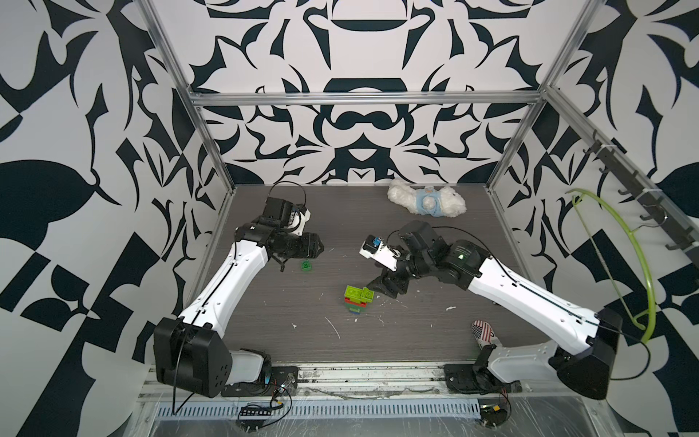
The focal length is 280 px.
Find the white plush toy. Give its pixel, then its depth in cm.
(428, 201), 101.4 cm
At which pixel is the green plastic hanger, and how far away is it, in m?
(576, 199), 0.800 m
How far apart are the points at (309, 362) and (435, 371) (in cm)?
35.5
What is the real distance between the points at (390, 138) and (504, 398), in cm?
89.9
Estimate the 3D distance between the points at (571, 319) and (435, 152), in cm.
84.3
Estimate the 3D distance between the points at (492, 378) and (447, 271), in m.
0.354
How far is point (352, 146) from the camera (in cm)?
111.8
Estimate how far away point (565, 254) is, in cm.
86.2
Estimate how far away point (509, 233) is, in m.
1.136
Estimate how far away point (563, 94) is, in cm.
86.7
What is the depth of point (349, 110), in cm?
100.2
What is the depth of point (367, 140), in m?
1.105
